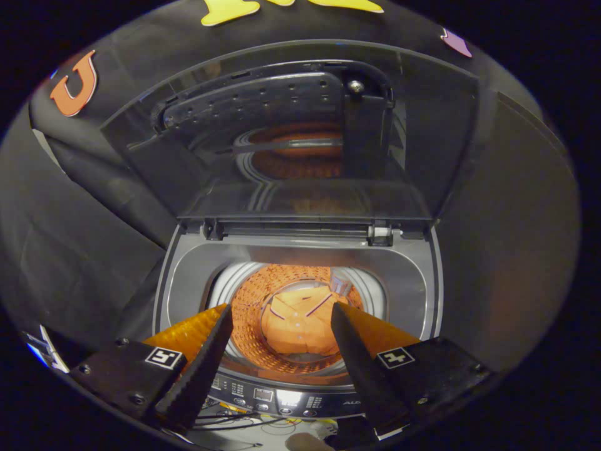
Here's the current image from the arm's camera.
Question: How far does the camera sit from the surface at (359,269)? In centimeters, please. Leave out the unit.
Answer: 27.7

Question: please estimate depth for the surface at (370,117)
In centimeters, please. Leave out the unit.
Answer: 12.2

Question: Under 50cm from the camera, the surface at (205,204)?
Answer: Yes.

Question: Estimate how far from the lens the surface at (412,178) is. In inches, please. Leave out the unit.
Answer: 6.5

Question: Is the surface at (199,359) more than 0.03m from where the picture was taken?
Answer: Yes.

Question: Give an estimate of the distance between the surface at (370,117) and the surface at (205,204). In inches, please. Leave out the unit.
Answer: 8.2

